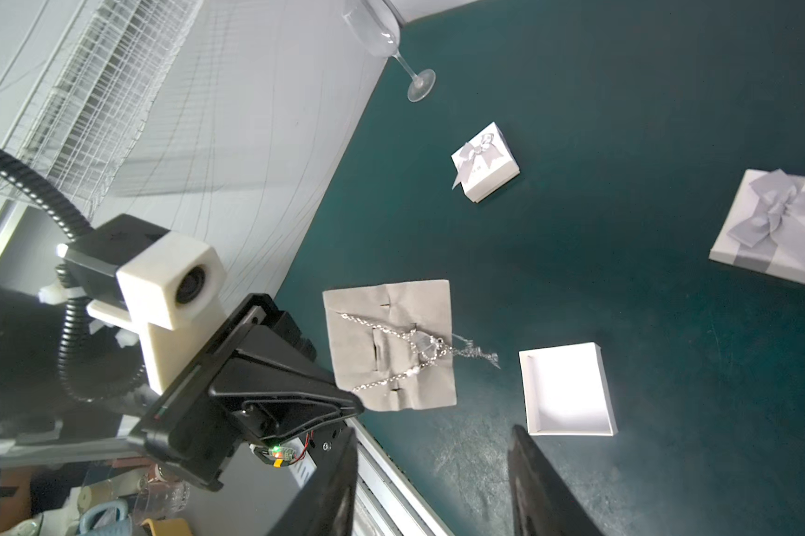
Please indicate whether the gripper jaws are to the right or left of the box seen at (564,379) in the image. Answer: left
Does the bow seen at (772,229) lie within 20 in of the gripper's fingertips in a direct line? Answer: yep
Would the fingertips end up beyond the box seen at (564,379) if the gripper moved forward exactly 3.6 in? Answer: nope
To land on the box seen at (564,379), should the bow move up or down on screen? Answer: down
